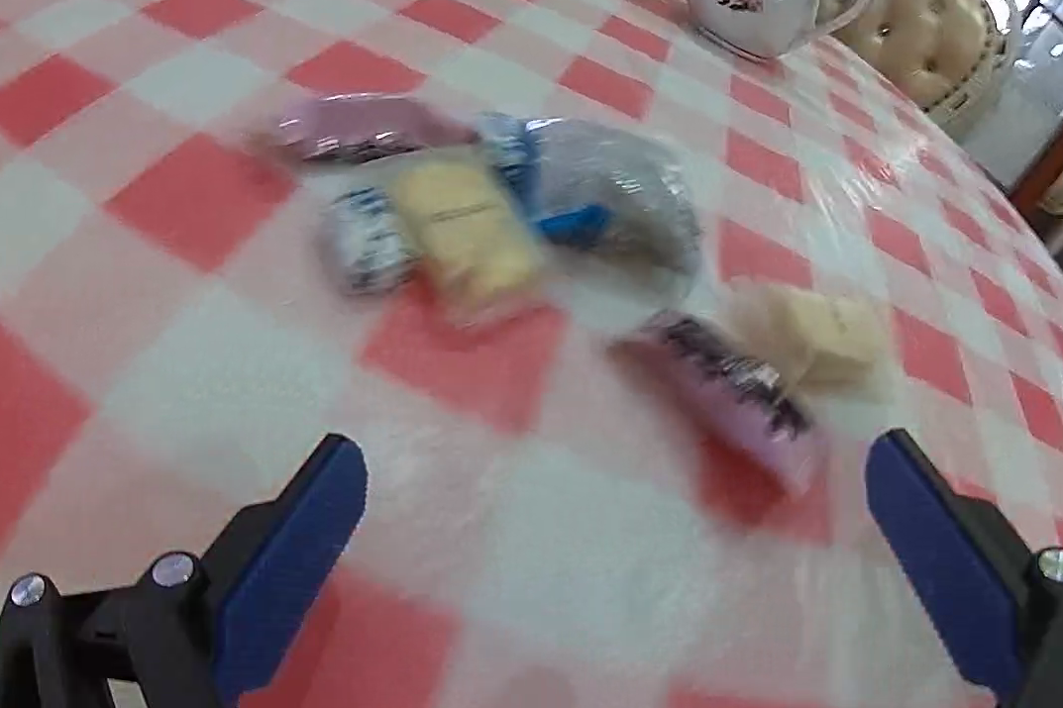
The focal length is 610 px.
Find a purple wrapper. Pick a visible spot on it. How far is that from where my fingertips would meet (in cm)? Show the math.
Where the fingertips would meet: pixel (616, 427), depth ≈ 13.1 cm
Purple wrapper: pixel (729, 399), depth ≈ 19.0 cm
Ahead = object depth − fingertip depth = 19.0 − 13.1 = 5.9 cm
Right of the fingertips ≈ 3.6 cm
Down from the fingertips ≈ 0.7 cm
Total distance = √(ahead² + right² + down²) = √(5.9² + 3.6² + 0.7²) = 6.9 cm
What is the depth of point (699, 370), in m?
0.20
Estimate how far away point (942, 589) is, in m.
0.08
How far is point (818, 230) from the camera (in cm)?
35.0
